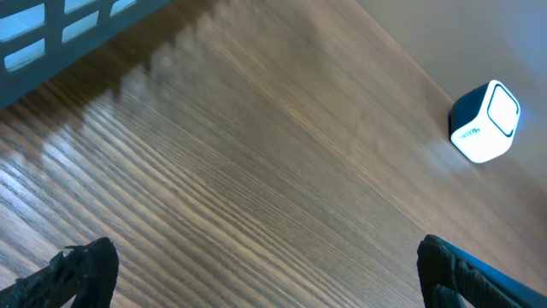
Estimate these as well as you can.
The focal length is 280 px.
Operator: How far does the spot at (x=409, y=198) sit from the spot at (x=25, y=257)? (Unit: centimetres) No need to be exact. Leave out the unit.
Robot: 37
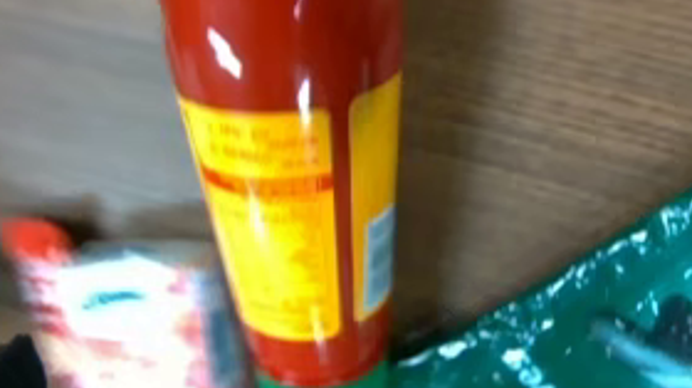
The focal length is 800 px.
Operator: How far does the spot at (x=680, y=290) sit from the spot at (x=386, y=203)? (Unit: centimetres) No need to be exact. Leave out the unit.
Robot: 9
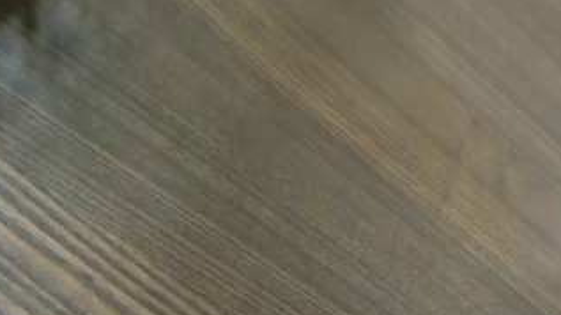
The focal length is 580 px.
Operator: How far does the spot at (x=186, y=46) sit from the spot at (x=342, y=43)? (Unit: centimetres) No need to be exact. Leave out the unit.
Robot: 10
